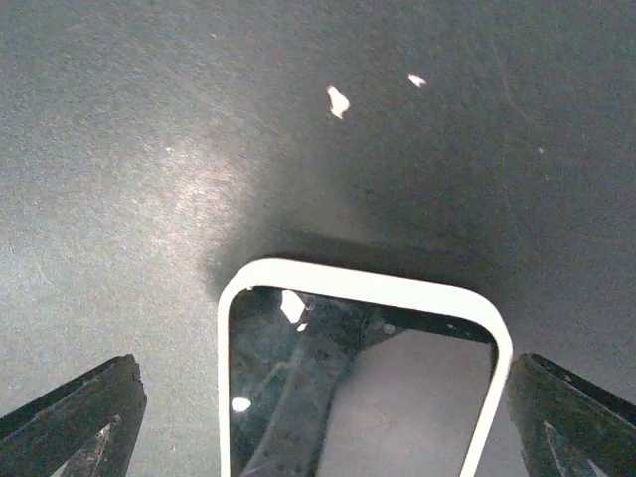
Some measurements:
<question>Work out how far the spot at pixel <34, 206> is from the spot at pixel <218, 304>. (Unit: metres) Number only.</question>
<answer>0.063</answer>
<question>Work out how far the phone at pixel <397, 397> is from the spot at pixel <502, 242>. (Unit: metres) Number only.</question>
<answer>0.051</answer>
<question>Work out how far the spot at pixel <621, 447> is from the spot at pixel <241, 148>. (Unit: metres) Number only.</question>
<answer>0.094</answer>
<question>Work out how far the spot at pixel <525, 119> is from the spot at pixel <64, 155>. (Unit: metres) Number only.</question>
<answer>0.117</answer>
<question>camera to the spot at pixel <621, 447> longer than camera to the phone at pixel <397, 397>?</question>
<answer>nope</answer>
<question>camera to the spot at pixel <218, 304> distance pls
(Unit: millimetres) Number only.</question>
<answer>116</answer>
